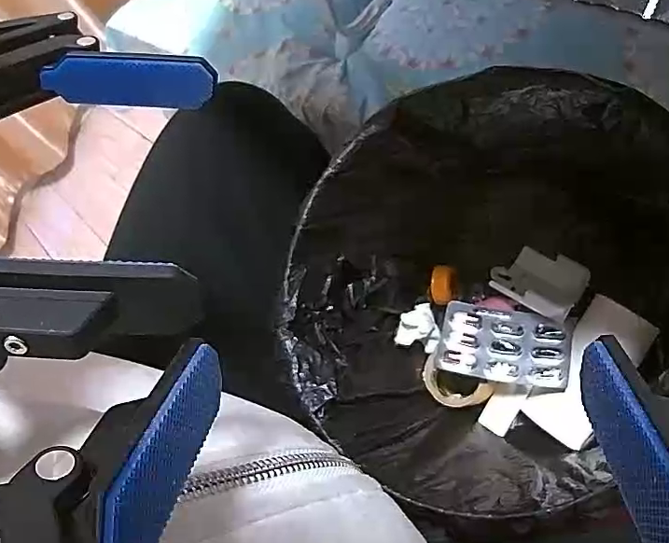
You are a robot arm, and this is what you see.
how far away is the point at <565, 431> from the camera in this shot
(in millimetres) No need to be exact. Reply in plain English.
In this image, the depth of the point at <565, 431> is roughly 347 mm.
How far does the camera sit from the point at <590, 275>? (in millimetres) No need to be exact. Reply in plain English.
The camera is separated from the point at <590, 275> by 377 mm.
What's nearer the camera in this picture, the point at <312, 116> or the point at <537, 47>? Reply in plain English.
When the point at <312, 116> and the point at <537, 47> are compared by distance to the camera, the closer is the point at <537, 47>.
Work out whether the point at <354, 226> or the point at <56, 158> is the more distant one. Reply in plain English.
Of the point at <354, 226> and the point at <56, 158>, the more distant from the viewpoint is the point at <56, 158>.
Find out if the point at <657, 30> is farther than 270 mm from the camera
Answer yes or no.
no
